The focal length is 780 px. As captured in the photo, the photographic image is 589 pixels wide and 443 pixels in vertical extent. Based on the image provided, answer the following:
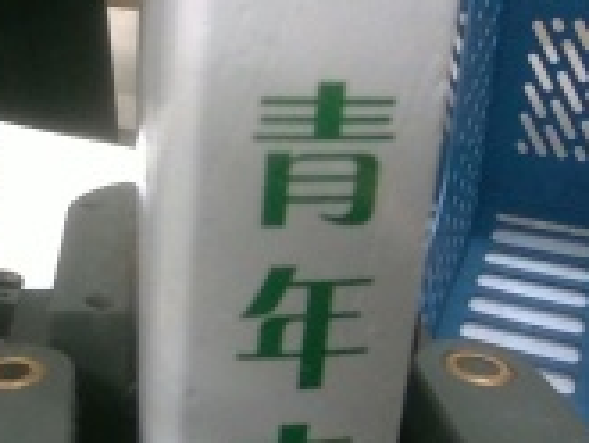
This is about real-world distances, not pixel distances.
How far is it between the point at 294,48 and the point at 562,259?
1.569ft

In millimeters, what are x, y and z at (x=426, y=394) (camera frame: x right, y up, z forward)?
(12, -16, 76)

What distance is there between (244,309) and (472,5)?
354 millimetres

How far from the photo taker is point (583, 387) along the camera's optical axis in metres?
0.421

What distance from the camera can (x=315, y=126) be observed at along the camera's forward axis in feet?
0.193

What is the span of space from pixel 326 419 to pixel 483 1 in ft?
1.231

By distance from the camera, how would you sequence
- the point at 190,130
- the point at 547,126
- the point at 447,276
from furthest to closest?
1. the point at 547,126
2. the point at 447,276
3. the point at 190,130

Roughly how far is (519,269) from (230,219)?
0.461 meters

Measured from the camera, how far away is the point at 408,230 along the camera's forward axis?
64 mm

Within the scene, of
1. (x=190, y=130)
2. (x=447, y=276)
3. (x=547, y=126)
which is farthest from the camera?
(x=547, y=126)

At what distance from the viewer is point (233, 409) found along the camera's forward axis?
64 millimetres

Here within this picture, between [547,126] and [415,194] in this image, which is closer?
[415,194]

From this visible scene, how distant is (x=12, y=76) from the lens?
1.663m

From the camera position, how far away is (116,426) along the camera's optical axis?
0.254 ft

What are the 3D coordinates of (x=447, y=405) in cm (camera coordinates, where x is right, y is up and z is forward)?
(1.3, -1.6, 7.4)

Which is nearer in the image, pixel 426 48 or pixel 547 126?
pixel 426 48

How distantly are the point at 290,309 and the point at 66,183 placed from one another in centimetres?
56.9

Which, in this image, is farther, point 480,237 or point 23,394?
point 480,237

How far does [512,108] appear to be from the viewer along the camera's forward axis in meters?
0.505

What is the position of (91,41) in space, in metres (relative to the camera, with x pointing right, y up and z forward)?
(-0.443, 0.395, 1.638)

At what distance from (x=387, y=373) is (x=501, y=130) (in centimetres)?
46.8

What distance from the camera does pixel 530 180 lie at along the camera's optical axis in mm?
525

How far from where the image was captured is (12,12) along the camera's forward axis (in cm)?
160.8
